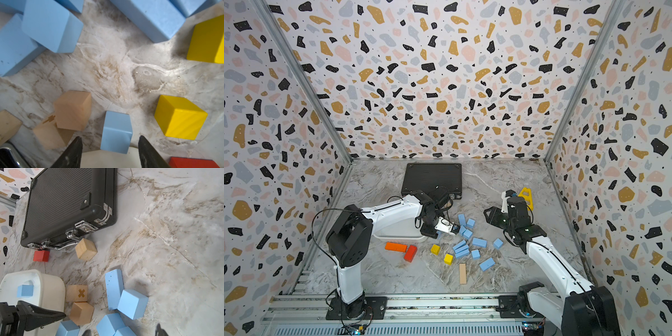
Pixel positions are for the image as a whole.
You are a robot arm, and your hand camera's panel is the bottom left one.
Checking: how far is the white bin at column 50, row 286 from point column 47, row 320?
9.0 cm
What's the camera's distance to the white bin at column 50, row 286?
33.2 cm
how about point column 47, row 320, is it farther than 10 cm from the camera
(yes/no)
yes
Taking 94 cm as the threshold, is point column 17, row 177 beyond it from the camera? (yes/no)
no
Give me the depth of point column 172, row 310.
20.2 cm
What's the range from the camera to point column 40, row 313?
24.8 cm
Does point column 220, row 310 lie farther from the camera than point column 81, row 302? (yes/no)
no
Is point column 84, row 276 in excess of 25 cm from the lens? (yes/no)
yes
